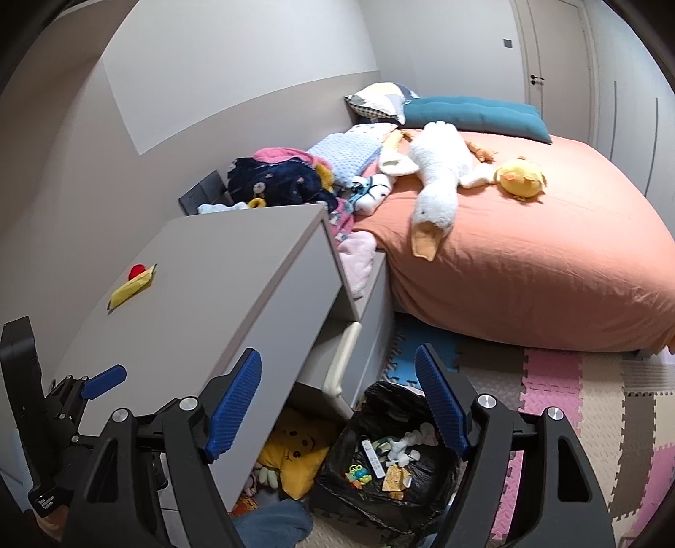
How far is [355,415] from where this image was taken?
67.0 centimetres

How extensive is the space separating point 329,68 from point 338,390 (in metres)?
1.71

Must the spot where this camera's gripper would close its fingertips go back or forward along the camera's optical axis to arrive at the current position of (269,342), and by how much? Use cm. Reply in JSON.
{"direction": "forward", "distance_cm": 19.5}

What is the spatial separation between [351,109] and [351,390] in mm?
1762

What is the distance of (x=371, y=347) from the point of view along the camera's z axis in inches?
30.28

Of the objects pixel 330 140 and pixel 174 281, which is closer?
pixel 174 281

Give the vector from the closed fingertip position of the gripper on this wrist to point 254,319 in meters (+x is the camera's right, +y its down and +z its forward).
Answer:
(-0.100, 0.004, 0.163)

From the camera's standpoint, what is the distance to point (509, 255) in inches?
25.06

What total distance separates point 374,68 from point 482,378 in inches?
105.65

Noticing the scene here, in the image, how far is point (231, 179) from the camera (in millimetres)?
695

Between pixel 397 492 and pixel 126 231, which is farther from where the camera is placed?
pixel 397 492

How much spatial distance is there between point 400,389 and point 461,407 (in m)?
0.67

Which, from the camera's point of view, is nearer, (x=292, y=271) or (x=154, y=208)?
(x=292, y=271)

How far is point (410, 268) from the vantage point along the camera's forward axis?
781 mm

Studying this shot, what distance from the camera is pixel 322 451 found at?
0.71 metres

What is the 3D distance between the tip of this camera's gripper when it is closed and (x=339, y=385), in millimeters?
446

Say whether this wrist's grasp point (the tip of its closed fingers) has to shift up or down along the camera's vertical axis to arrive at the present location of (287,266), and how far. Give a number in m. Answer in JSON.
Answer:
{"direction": "up", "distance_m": 0.061}

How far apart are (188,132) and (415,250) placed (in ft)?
2.49

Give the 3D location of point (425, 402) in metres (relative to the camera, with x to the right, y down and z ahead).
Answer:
(0.243, 0.328, 0.637)

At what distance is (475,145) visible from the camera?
1.06 meters

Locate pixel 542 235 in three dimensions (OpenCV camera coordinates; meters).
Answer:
(0.644, -0.155, 0.617)

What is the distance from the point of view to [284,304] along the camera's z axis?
35.0 cm

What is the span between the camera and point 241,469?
11.02 inches

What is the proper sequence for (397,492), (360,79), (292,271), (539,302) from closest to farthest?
1. (292,271)
2. (397,492)
3. (539,302)
4. (360,79)

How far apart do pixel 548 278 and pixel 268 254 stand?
765 mm

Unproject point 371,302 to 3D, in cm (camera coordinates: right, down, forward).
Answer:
(9.3, 4.8, 71.2)

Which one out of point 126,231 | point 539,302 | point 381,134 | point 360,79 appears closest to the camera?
point 126,231
